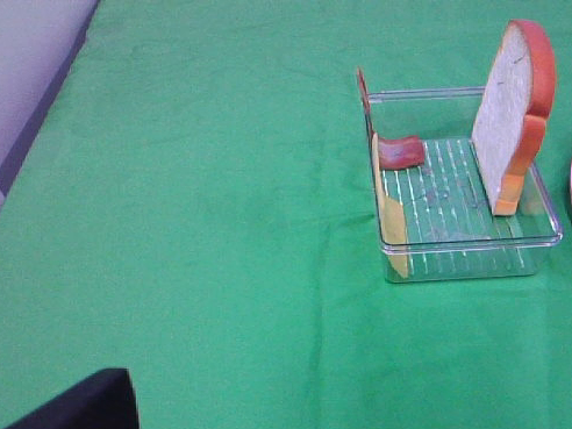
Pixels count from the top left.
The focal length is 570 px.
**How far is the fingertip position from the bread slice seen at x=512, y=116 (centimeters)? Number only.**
36.7

